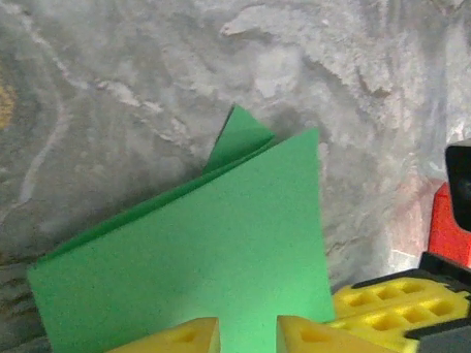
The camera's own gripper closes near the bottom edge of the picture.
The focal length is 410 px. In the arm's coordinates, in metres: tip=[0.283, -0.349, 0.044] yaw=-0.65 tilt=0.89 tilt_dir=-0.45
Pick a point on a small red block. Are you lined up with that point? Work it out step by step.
Small red block: pixel (446, 232)
Going straight down, the gripper lands at: (185, 306)
Gap right in the image ≈ 0.256 m
Gap up in the image ≈ -0.062 m, ignoring height (the point only appears above the landing spot because of the viewpoint)
Image right, in the arm's axes = (cos(yaw), sin(yaw)) = (cos(-0.65), sin(-0.65)) = (0.796, -0.605)
Image up, in the arm's axes = (-sin(yaw), cos(yaw)) = (0.605, 0.796)
Move = gap right × image right + gap up × image up = 0.256 × (0.796, -0.605) + (-0.062) × (0.605, 0.796) = (0.166, -0.204) m
New position = tip + move = (0.283, -0.349) + (0.166, -0.204) = (0.449, -0.553) m
Distance to move = √(0.166² + (-0.204)²) = 0.263 m
Lined up (within 0.02 m)? 0.263 ≥ 0.02, so no
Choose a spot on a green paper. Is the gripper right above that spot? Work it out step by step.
Green paper: pixel (205, 258)
Going straight down, the gripper lands at: (185, 306)
Gap right in the image ≈ 0.009 m
Gap up in the image ≈ 0.010 m
Image right, in the arm's axes = (cos(yaw), sin(yaw)) = (cos(-0.65), sin(-0.65)) = (0.796, -0.605)
Image up, in the arm's axes = (-sin(yaw), cos(yaw)) = (0.605, 0.796)
Move = gap right × image right + gap up × image up = 0.009 × (0.796, -0.605) + 0.010 × (0.605, 0.796) = (0.013, 0.003) m
New position = tip + move = (0.283, -0.349) + (0.013, 0.003) = (0.296, -0.346) m
Distance to move = √(0.013² + 0.003²) = 0.013 m
Lined up (within 0.02 m)? 0.013 < 0.02, so yes
